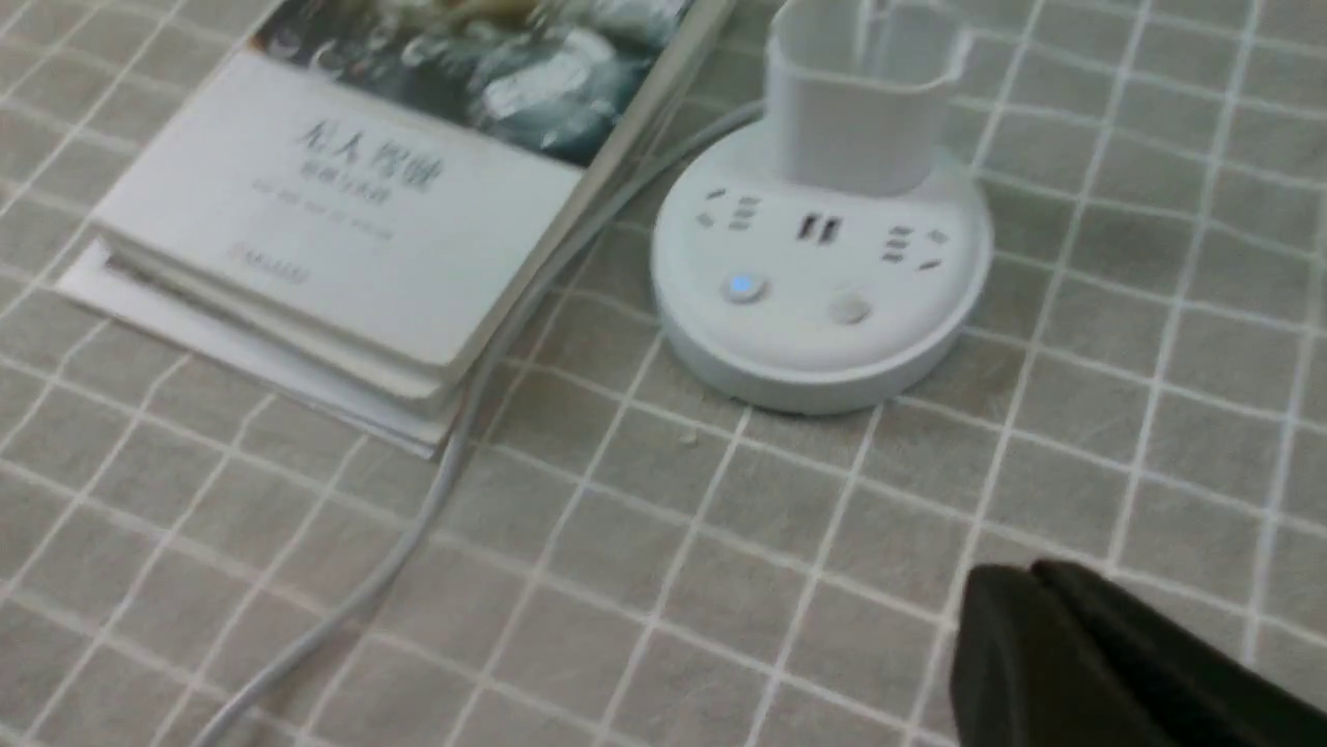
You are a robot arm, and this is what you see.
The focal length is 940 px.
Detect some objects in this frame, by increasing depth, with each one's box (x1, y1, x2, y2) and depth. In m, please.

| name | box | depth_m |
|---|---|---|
| white round power strip | [651, 122, 993, 415] | 0.370 |
| white book | [92, 0, 734, 414] | 0.400 |
| white book | [56, 239, 460, 458] | 0.429 |

